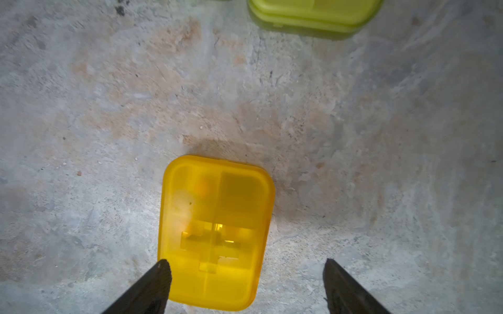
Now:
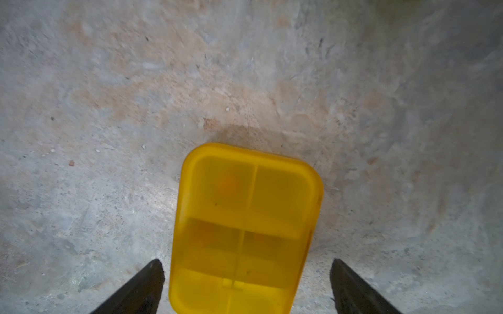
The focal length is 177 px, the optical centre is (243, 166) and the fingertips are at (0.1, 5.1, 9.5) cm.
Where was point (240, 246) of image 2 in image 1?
[212, 236]
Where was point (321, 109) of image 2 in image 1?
[275, 125]
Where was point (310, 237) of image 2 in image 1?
[268, 227]
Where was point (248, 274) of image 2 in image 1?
[220, 258]
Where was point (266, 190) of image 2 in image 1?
[229, 191]
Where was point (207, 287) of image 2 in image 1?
[187, 271]
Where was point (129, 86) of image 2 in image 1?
[124, 111]
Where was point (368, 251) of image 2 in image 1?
[323, 240]
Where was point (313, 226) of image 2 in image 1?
[269, 219]
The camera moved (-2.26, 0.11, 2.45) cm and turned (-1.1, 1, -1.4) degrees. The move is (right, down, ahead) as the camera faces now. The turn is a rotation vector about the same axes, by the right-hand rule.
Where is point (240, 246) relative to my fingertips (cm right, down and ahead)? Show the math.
Match in image 1: (212, 236)
Lens distortion: small
Corrected for the turn = (212, 236) rotated by (1.1, -1, 1.4) degrees = (207, 232)
Shift in x = 207 − 240 = -33 px
Pixels from centre = 207 − 243 = -36 px
Depth = (focal length × move right − pixels from centre × move ahead) ÷ shift = (177 × (-2.26) − (-36) × 2.45) ÷ (-33) = (-400.02 − (-88.2)) ÷ (-33) = -311.82 ÷ (-33) = 9.4 cm
Right of the camera ≈ -0.1 cm
Down from the camera ≈ 4.0 cm
Offset = (right, down, depth) − fingertips = (-0.1, 4.0, 9.4) − (0.1, 5.1, 9.5) = (-0.2, -1.1, -0.1) cm
Between the fingers? yes
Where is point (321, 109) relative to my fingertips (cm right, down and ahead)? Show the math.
Match in image 1: (275, 125)
Lens distortion: small
Corrected for the turn = (275, 125) rotated by (1.1, -1, 1.4) degrees = (273, 122)
Shift in x = 273 − 321 = -48 px
Pixels from centre = 273 − 243 = 30 px
Depth = (focal length × move right − pixels from centre × move ahead) ÷ shift = (177 × (-2.26) − 30 × 2.45) ÷ (-48) = (-400.02 − 73.5) ÷ (-48) = -473.52 ÷ (-48) = 9.9 cm
Right of the camera ≈ 4.3 cm
Down from the camera ≈ -3.0 cm
Offset = (right, down, depth) − fingertips = (4.3, -3.0, 9.9) − (0.1, 5.1, 9.5) = (4.2, -8.1, 0.4) cm
Between the fingers? no
